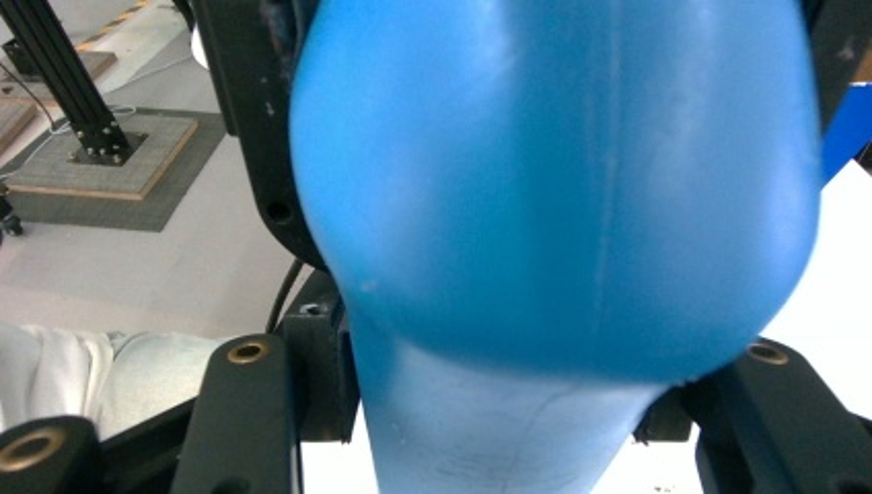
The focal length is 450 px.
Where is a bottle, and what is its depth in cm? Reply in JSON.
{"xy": [556, 186], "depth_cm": 4.2}
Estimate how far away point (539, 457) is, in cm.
7.0
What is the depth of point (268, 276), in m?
1.137
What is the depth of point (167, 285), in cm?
110.8
